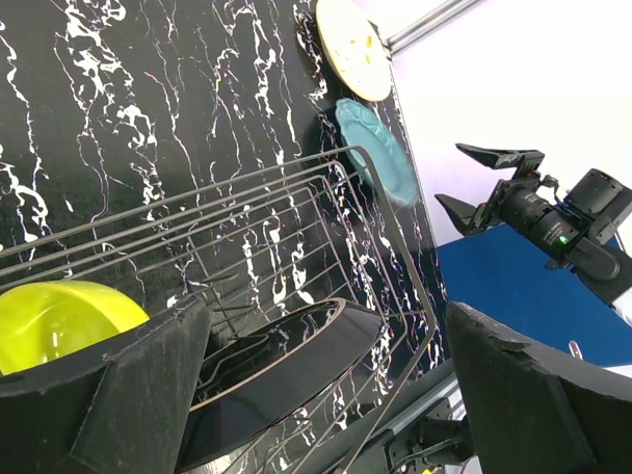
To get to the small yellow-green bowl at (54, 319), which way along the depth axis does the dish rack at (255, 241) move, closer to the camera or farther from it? closer
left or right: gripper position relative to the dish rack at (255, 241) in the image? right
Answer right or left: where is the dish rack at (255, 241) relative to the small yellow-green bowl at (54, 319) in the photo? right
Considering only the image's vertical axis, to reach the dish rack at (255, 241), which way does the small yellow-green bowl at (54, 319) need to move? up
